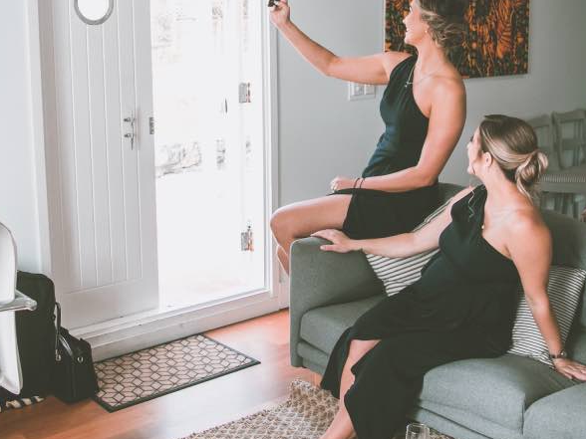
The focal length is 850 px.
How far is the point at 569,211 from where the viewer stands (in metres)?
6.36

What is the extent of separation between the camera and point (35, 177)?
12.0 ft

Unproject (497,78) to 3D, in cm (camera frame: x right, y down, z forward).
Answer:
(140, -98, 608)

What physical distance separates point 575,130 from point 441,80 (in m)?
3.52

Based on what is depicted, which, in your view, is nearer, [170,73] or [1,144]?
[1,144]

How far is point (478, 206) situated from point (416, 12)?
0.89 m

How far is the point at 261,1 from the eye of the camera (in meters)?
4.41

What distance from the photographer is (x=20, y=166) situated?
3.60m

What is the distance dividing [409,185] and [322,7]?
5.59 feet

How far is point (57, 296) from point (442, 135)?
1.89 meters

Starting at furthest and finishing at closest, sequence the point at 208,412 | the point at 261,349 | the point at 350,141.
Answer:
the point at 350,141 > the point at 261,349 > the point at 208,412

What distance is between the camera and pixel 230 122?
467cm

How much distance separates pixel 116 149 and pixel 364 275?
4.41 ft

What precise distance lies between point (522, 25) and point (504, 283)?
3665 millimetres

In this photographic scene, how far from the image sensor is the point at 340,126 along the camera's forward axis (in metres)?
4.98

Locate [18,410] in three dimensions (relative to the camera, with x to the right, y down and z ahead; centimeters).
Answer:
(-114, 80, 346)

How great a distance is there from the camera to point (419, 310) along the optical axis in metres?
3.05

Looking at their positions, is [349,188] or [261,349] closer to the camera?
[349,188]

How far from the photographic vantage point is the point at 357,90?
5.00 m

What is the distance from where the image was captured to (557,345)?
2.95 metres

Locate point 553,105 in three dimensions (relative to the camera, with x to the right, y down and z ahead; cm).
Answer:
(195, -87, 669)

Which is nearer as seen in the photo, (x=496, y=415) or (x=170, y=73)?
(x=496, y=415)

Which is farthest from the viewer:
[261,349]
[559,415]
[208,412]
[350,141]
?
[350,141]
